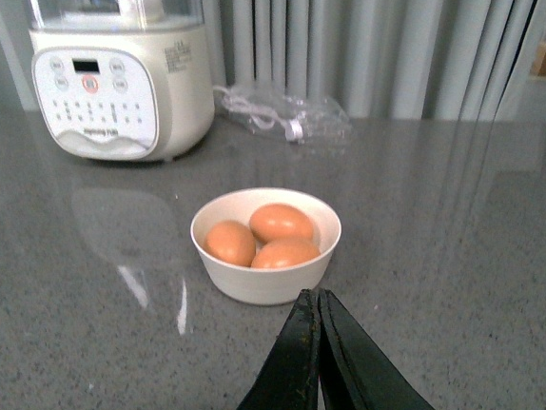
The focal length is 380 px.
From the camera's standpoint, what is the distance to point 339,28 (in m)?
0.661

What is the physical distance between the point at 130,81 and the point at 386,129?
42.8 centimetres

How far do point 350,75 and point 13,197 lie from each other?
0.565 meters

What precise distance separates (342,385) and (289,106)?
1.852 ft

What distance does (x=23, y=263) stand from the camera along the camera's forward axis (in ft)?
1.094

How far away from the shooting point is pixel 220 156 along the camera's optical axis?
0.552 metres

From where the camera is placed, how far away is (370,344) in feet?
0.249

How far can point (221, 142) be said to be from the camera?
1.981ft

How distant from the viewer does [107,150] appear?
1.571 ft

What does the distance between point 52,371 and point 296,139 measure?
1.466 feet

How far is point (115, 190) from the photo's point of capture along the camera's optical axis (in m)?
0.456

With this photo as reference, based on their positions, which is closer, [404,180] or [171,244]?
[171,244]

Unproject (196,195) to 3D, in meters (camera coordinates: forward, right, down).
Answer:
(0.445, -0.089, -0.011)

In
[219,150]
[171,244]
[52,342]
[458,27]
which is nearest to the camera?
[52,342]

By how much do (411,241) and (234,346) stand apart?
0.204 m

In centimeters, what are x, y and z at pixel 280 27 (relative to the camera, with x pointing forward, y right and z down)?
(63.9, 1.2, -29.8)

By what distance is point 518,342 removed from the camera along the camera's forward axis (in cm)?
25.6

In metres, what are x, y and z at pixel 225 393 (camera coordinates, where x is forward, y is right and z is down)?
(0.223, -0.028, 0.113)

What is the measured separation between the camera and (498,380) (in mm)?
230

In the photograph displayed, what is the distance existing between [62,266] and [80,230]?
59 mm

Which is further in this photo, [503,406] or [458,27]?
[458,27]

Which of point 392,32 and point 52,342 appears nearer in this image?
point 52,342

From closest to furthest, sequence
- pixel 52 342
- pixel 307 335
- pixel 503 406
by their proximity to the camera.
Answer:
pixel 307 335, pixel 503 406, pixel 52 342
